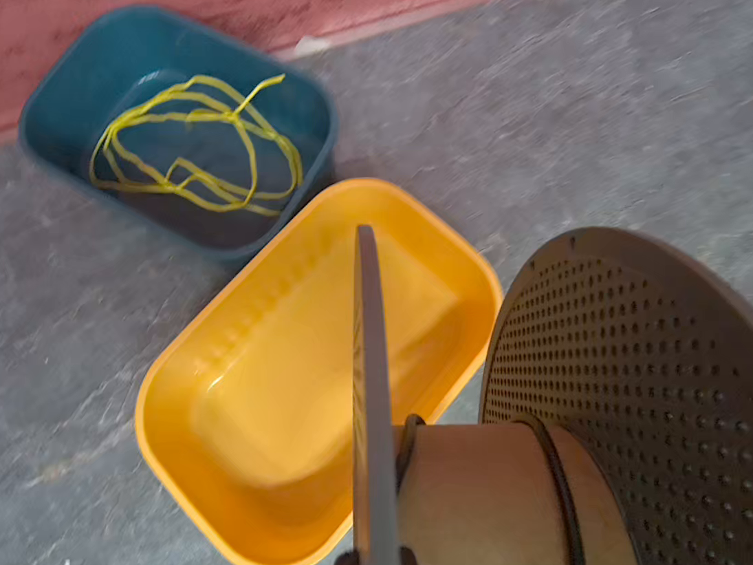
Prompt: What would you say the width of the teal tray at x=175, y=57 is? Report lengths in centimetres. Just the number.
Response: 16.2

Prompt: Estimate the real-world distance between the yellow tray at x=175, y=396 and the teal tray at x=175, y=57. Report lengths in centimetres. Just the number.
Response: 29.2

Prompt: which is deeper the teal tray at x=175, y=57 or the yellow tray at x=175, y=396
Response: teal tray

